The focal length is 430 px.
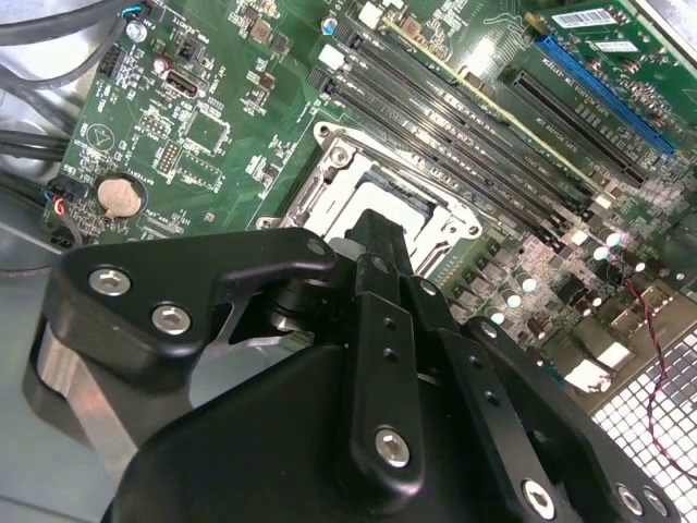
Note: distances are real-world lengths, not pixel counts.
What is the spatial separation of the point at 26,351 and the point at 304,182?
13.5cm

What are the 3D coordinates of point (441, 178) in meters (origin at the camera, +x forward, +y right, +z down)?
(0.218, 0.048, -0.041)

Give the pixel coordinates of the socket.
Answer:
(382, 208)

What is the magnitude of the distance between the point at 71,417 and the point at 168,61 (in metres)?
0.155

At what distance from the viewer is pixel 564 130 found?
0.673 feet

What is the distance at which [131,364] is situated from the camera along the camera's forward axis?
6.6 cm

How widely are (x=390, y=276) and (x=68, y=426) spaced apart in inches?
3.15

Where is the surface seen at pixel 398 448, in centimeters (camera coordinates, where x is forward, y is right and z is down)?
(6.4, 0.8, 2.8)

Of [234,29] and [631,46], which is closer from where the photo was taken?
[631,46]

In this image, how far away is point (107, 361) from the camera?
0.067 metres

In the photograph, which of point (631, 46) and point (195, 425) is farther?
point (631, 46)

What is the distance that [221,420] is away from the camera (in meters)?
0.063

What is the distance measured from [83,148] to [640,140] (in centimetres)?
27.4

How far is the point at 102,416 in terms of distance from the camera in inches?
2.56

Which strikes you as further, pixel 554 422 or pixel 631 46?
pixel 631 46

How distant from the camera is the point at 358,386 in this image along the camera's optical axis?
0.072 m

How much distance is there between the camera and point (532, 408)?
0.098 metres

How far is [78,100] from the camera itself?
205 millimetres
